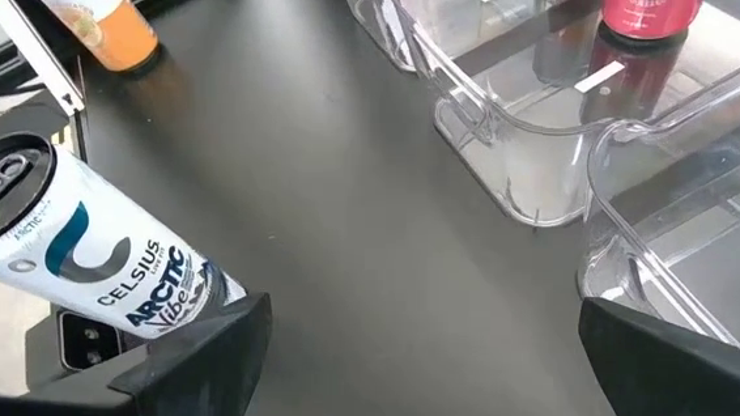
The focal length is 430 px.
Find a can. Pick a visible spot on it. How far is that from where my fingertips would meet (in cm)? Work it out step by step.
Where the fingertips would meet: pixel (428, 308), depth ≈ 10.9 cm
Can: pixel (64, 240), depth ≈ 16.2 cm
Forward = object depth - fingertip depth = 16.2 - 10.9 = 5.3 cm
Right of the fingertips ≈ -13.5 cm
Down from the fingertips ≈ -1.7 cm
Total distance = √(forward² + right² + down²) = √(5.3² + (-13.5)² + (-1.7)²) = 14.6 cm
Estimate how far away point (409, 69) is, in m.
0.370
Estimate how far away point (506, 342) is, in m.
0.245
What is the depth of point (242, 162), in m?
0.364
